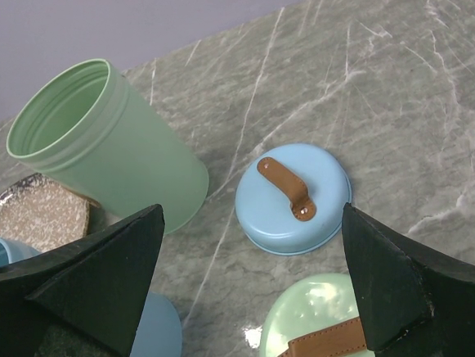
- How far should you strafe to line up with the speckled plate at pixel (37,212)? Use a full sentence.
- With respect to the gripper tips, the lateral displacement of the speckled plate at pixel (37,212) is 31cm to the left.
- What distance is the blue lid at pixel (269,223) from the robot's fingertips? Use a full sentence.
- The gap from the gripper tips to the blue lid at pixel (269,223) is around 13cm.
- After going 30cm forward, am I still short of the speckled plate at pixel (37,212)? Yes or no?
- no
